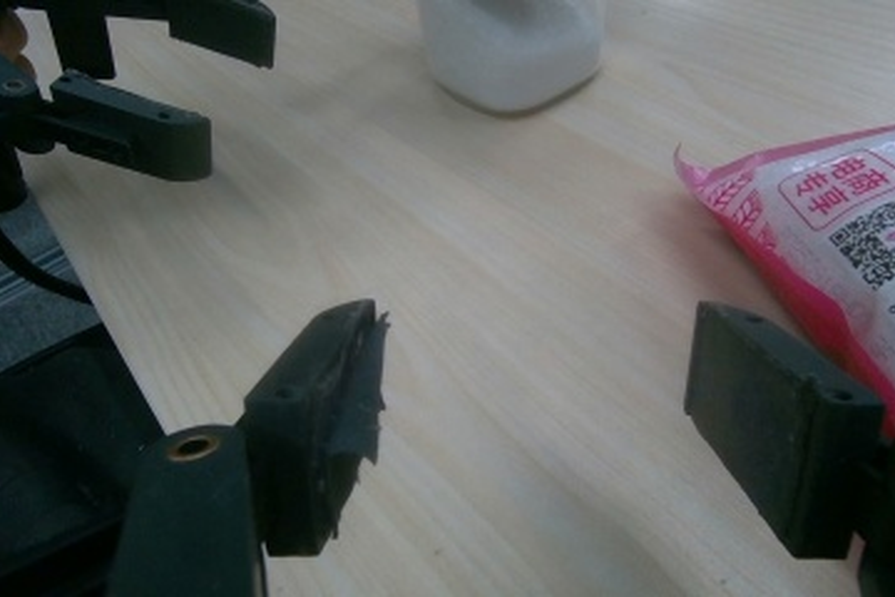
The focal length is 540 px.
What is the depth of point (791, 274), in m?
0.148
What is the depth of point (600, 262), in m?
0.189
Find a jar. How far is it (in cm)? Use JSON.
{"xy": [513, 50], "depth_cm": 22.5}
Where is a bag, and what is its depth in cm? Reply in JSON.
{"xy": [881, 237], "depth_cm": 12.6}
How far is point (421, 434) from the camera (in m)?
0.157
